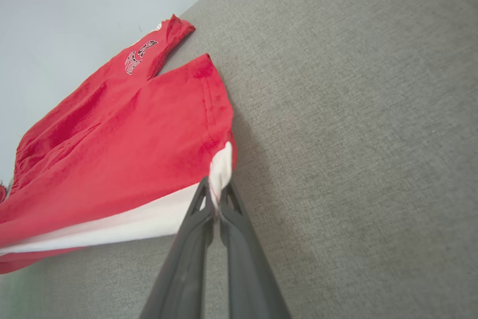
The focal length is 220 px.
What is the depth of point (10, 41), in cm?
49.9
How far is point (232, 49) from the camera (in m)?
0.20
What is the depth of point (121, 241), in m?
0.17
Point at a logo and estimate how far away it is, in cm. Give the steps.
Position in the image: (137, 55)
Edge pixels: (125, 70), (150, 40)
Apparent span = sqrt((150 - 125)**2 + (70 - 40)**2) = 39 px
Physical span ~ 5.1 cm
Distance from the camera = focal length * physical span / apparent span = 220 * 5.1 / 39 = 28.8 cm
